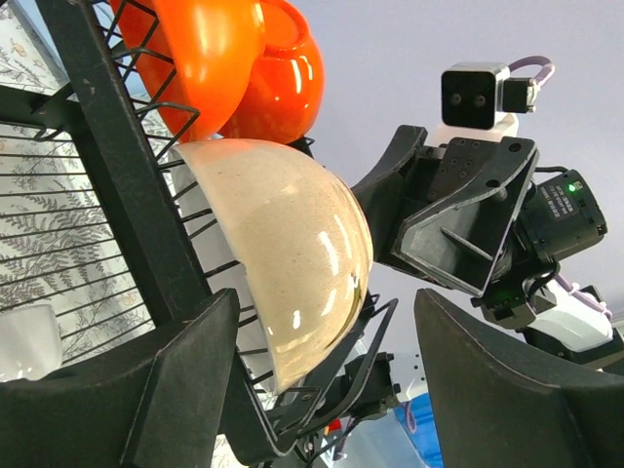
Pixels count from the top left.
Pixel (x=271, y=62) has a depth from the camera of 26 cm.
Weighing pixel (x=563, y=434) against pixel (x=540, y=313) for camera distance, the nearer is pixel (x=563, y=434).
In this image, the depth of pixel (x=619, y=85) is roughly 68 cm.
Along the optical axis, pixel (x=620, y=216) is offset behind pixel (x=105, y=110) by 61 cm.
